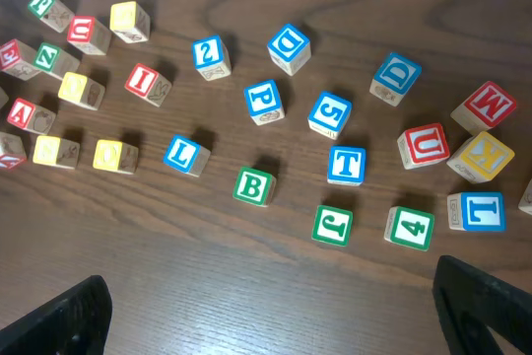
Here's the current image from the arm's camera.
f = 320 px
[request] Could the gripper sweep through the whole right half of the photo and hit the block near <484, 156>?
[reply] Yes
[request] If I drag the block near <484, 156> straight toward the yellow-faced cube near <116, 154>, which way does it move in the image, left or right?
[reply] Left
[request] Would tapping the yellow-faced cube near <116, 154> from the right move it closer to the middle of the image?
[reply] No
